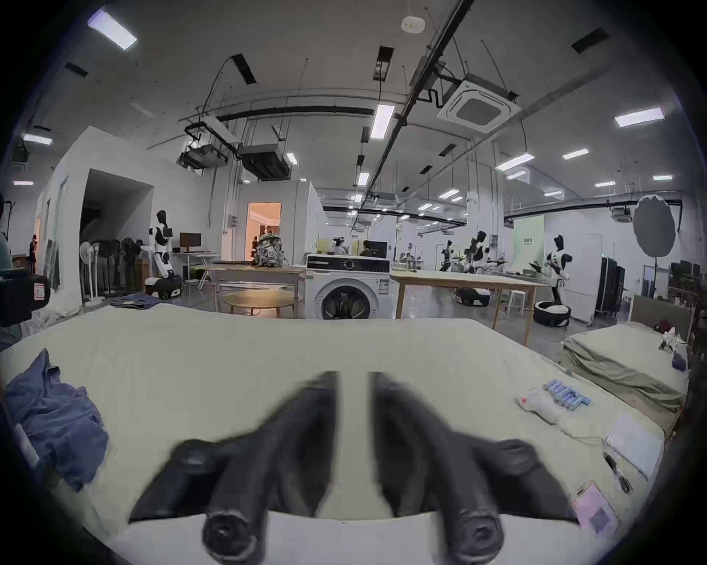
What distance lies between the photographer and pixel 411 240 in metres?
7.792

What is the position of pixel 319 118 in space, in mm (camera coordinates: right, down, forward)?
(-1086, -5168, 5239)

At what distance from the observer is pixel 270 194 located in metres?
5.878

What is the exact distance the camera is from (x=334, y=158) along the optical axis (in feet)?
25.840

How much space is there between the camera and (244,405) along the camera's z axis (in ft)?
1.136

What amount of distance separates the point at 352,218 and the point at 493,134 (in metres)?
6.139

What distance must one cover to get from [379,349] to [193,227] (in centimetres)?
634.5

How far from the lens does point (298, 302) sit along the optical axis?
172.2cm

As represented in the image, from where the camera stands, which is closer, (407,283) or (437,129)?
(407,283)

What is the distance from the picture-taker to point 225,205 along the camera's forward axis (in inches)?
202.11

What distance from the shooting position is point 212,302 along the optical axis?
2945 millimetres

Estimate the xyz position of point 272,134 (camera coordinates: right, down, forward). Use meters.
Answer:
(-2.920, -5.346, 5.974)

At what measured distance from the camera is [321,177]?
8.242 m

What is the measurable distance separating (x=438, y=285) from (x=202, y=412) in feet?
5.121

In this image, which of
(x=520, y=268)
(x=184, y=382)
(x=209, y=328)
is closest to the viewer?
(x=184, y=382)

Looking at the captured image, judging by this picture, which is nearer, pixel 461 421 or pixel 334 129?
pixel 461 421

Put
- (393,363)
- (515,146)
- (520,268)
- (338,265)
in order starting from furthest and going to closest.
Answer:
(515,146), (520,268), (338,265), (393,363)

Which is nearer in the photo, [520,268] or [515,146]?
[520,268]

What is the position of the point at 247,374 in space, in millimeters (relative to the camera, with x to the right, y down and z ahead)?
(-270, 234, 456)

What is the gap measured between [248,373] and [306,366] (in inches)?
6.27

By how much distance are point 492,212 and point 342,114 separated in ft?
18.412

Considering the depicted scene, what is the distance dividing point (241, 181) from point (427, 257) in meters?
7.137

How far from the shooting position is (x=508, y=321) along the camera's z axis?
2.823 metres
